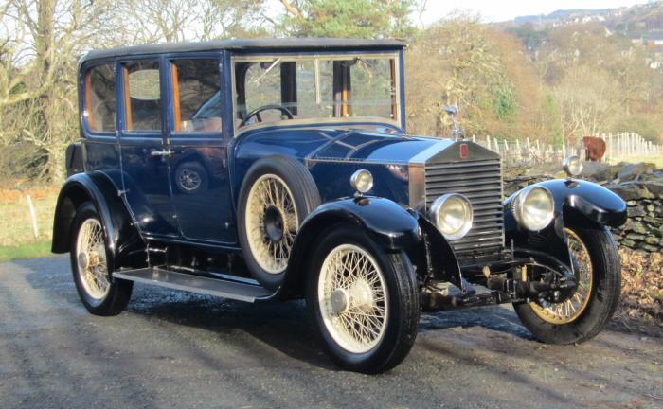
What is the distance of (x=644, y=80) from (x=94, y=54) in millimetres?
57914

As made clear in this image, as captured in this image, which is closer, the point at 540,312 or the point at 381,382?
the point at 381,382

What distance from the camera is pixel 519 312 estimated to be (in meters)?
6.15

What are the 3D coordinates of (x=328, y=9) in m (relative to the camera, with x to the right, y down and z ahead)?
(-0.11, -6.19, 29.14)

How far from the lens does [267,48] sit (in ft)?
21.5

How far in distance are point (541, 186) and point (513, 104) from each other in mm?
29955

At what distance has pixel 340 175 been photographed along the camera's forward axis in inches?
230

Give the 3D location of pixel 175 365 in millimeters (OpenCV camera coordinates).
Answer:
(-953, 987, 5605)

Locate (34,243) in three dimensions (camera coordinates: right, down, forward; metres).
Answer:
(-4.55, 0.60, 14.04)

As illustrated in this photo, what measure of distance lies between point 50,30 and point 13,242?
13.5 m

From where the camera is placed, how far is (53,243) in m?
8.00

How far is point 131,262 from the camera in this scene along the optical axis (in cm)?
721

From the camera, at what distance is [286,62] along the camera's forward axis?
669 centimetres

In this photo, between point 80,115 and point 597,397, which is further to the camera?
point 80,115

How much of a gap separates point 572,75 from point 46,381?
45.7 m

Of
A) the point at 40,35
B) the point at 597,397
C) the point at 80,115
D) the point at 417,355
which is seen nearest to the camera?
the point at 597,397

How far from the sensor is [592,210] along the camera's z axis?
19.1 feet

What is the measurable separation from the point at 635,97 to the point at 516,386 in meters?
60.0

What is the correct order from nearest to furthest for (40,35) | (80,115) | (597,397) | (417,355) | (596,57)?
(597,397) < (417,355) < (80,115) < (40,35) < (596,57)

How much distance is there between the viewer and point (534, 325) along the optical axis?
6.07m

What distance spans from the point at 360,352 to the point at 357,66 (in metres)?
2.62

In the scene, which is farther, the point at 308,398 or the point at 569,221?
the point at 569,221

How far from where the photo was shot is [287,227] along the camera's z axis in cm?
596
